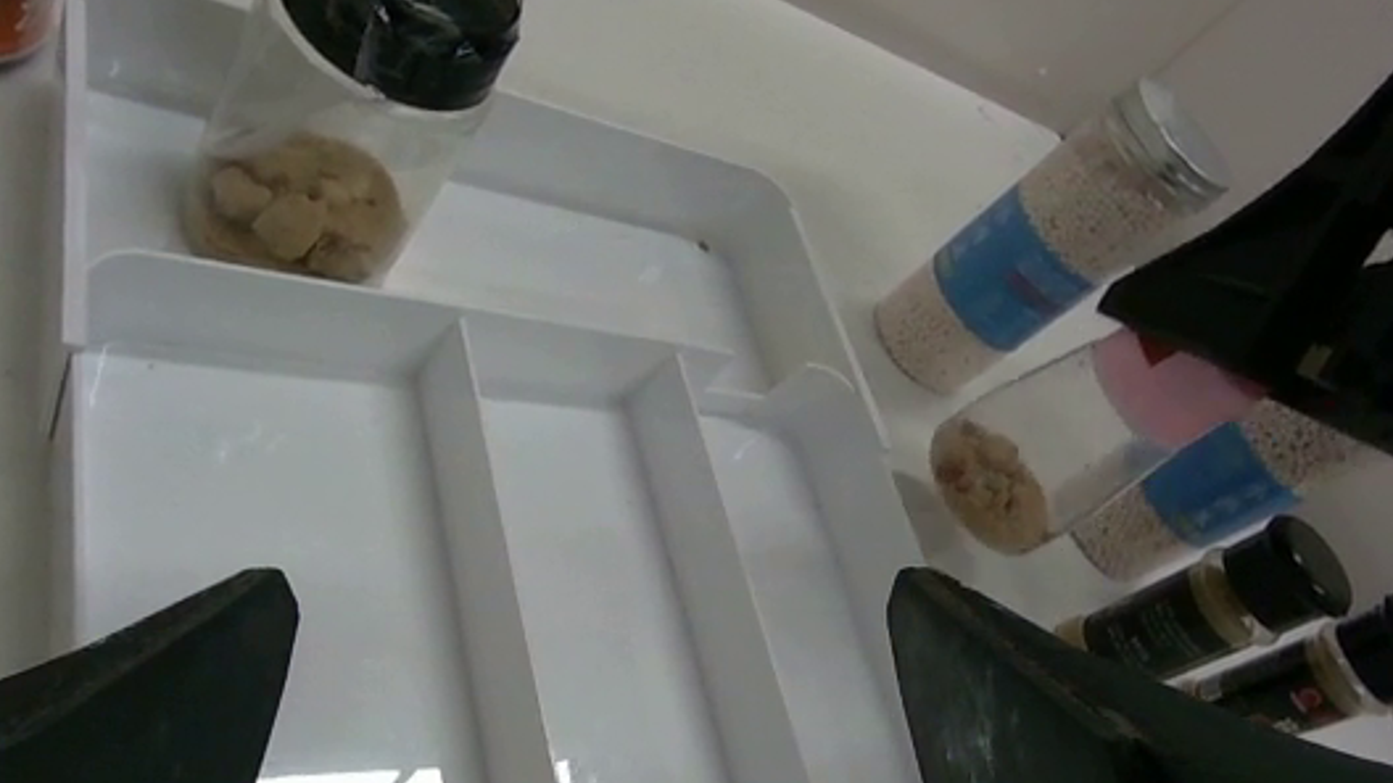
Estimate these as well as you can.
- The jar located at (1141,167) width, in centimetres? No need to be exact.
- roughly 5 cm
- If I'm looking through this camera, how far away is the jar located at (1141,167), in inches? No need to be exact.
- roughly 16 in
